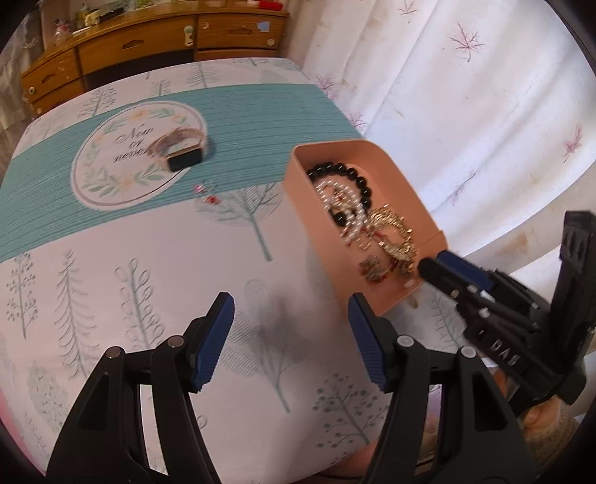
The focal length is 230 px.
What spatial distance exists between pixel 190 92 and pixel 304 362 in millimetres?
409

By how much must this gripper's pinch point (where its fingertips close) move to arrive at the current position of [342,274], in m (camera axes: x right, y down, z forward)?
(0.044, 0.000, 0.063)

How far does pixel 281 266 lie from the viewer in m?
0.211

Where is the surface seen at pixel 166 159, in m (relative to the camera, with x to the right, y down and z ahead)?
(-0.132, -0.080, 0.207)

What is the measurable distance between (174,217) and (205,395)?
0.549 feet

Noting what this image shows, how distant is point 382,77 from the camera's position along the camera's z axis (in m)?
0.380

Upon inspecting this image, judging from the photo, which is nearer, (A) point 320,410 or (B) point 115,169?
(A) point 320,410

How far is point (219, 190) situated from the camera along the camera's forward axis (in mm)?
231

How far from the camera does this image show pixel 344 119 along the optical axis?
1.149ft

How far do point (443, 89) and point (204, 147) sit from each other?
384 millimetres

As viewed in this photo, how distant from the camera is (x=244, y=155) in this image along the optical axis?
25.9 centimetres

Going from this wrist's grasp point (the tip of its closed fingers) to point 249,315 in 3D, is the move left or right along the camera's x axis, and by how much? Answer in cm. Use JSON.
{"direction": "left", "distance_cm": 3.5}

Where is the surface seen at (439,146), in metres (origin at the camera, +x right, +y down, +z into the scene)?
(0.271, -0.162, 0.331)

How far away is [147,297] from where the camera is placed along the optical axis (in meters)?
0.166

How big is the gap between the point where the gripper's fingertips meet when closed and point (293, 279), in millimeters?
78

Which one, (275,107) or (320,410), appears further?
(275,107)

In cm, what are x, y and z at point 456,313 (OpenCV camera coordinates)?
(22.1, 10.6, 23.5)

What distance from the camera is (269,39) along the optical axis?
0.667 metres

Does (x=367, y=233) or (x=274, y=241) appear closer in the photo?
(x=274, y=241)

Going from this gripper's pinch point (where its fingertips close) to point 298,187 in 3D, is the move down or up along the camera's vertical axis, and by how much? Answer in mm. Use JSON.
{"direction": "up", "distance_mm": 81}

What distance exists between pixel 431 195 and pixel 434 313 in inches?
10.91

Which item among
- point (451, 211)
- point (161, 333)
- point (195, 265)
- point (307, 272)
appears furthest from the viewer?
point (451, 211)

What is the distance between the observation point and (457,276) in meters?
0.131

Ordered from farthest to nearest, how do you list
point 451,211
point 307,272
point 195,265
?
point 451,211 → point 307,272 → point 195,265

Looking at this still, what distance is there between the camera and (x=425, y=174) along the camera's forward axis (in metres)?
0.391

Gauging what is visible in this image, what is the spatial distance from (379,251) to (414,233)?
0.059m

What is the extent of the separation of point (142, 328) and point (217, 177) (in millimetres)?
173
